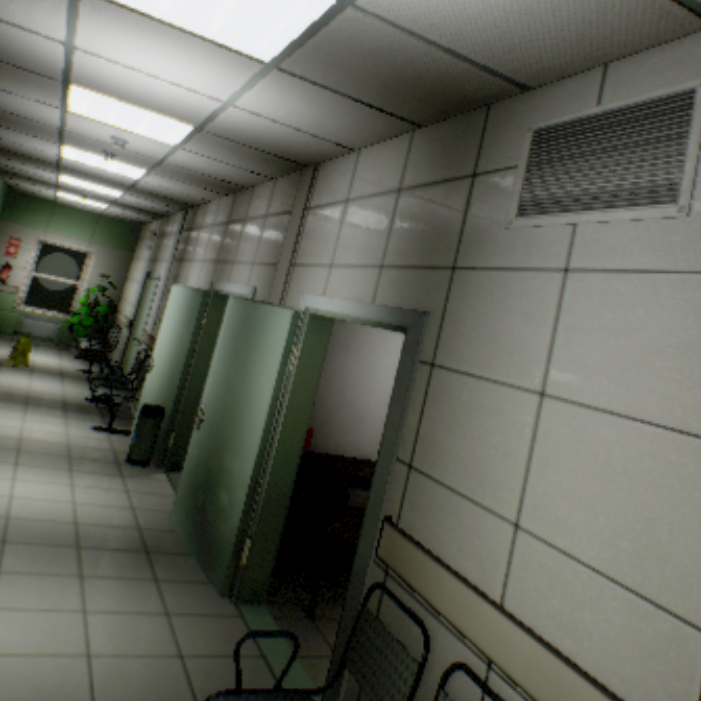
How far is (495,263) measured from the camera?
2979 mm

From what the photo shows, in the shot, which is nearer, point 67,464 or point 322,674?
point 322,674

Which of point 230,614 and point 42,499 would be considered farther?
point 42,499

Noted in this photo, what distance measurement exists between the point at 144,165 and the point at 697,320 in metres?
6.91

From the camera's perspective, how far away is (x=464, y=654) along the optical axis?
9.00 feet

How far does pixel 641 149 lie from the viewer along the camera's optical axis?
7.47ft

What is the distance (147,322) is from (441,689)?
33.0ft

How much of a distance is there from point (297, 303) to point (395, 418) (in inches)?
78.9

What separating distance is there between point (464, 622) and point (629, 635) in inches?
29.4

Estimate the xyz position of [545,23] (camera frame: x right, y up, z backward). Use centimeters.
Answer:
(73, 123, -230)

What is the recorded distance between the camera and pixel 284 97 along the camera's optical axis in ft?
12.8

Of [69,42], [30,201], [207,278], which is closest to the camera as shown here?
[69,42]

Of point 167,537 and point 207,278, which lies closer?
point 167,537

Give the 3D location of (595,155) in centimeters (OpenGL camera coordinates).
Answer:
(97, 77, -249)

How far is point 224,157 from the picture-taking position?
20.0ft

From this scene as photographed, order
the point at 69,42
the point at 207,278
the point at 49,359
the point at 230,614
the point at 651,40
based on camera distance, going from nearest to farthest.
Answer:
the point at 651,40 → the point at 69,42 → the point at 230,614 → the point at 207,278 → the point at 49,359

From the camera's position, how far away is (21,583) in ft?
15.2

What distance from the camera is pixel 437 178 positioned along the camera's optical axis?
3615mm

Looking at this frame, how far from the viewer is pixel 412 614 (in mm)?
2926

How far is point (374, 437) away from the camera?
6.14m

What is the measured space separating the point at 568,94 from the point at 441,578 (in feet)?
6.84

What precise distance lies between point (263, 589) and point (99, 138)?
14.9 ft

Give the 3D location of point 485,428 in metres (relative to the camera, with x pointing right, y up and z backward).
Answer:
(0.57, -0.30, -2.85)
